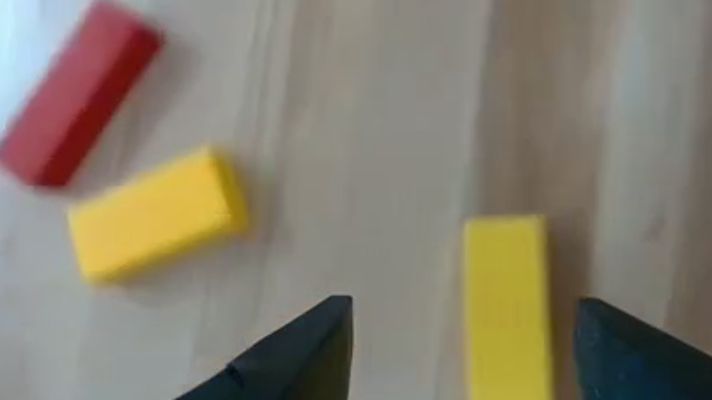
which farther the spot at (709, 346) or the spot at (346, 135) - the spot at (346, 135)
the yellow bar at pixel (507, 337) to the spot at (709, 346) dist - 6.3 cm
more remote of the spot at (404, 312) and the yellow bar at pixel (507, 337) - the spot at (404, 312)
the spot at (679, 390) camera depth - 6.7 cm
